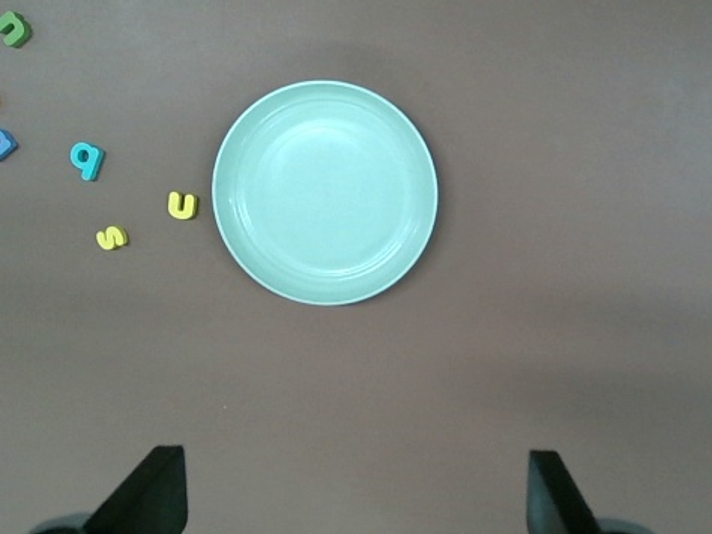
Which one's further back, the spot at (20, 351) or the spot at (464, 107)? Reply in plain English. -> Farther: the spot at (20, 351)
Which one's further back, the spot at (170, 305) or the spot at (645, 81)? Reply in plain English. -> Farther: the spot at (170, 305)
what depth is the spot at (640, 203) at
Answer in inches. Reply in plain English. -> The depth is 20.1 inches.
Find the distance between the spot at (464, 107) and the spot at (244, 93). Answer in inches. Reply in plain English. -> Straight line: 7.8 inches.
I want to know how far the spot at (655, 93) is from the camera. Answer in inches. Reply in plain English. -> The camera is 19.3 inches from the spot at (655, 93).
From this vantage point, how far off is the spot at (244, 93) in inches? Reply in plain English. -> Maybe 20.8 inches.
How far is the spot at (170, 305) from the spot at (645, 81) in inches? Reply in plain English. -> About 19.1 inches.
Tell me the distance between the spot at (20, 351) and the spot at (640, 203). Answer in inches. Reply in plain English. -> About 24.3 inches.
